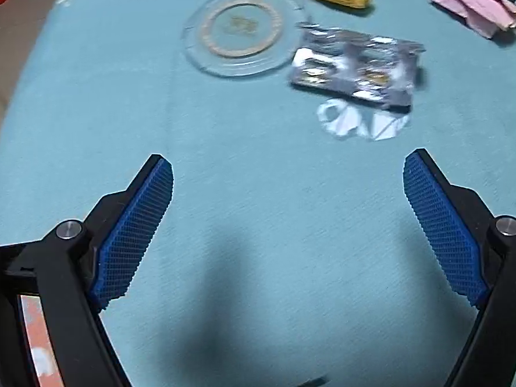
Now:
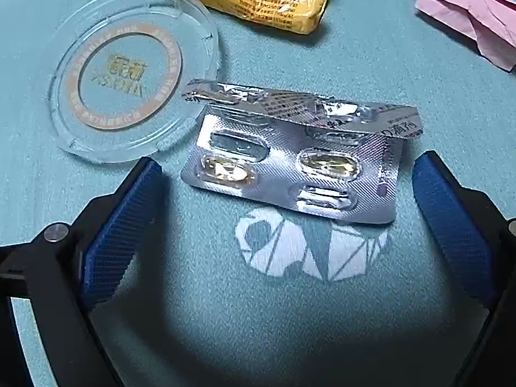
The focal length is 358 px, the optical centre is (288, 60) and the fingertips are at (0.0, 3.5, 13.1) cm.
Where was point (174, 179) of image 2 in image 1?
[279, 83]
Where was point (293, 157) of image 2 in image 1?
[353, 70]
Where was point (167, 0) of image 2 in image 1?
out of view
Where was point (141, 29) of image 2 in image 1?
[251, 1]
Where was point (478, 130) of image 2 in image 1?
[465, 70]
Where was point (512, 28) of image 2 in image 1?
[489, 9]
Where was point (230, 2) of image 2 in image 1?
out of view
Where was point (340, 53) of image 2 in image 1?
[380, 20]
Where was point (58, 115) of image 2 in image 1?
[193, 50]
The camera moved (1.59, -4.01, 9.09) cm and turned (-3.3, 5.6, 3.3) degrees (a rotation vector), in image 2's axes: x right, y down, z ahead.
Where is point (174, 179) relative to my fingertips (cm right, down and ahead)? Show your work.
In image 1: (279, 83)
Lens distortion: too large to triangulate
Estimated depth ~ 11.8 cm
Right of the camera ~ -4.1 cm
Down from the camera ~ 4.2 cm
From the fingertips = (right, down, depth) - fingertips = (-4.1, 4.2, 11.8) - (0.0, 3.5, 13.1) = (-4.1, 0.7, -1.3) cm
Between the fingers? maybe
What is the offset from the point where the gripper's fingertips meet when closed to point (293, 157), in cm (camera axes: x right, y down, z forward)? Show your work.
In image 1: (353, 70)
Lens distortion: small
Corrected for the turn = (353, 70) rotated by (3.3, -5.6, -3.3) degrees = (317, 47)
Shift in y = 47 - 157 = -110 px
Pixels from centre = 47 - 60 = -13 px
Depth = (focal length * move down - pixels from centre * move ahead) / shift = (358 * (-4.01) - (-13) * 9.09) / (-110) = (-1435.58 - (-118.17)) / (-110) = -1317.41 / (-110) = 12.0 cm
Right of the camera = (x - centre x) * depth / focal length = (293 - 288) * 12.0 / 358 = 0.2 cm
Down from the camera = (y - centre y) * depth / focal length = (157 - 60) * 12.0 / 358 = 3.3 cm
From the fingertips = (right, down, depth) - fingertips = (0.2, 3.3, 12.0) - (0.0, 3.5, 13.1) = (0.2, -0.2, -1.1) cm
Between the fingers? yes
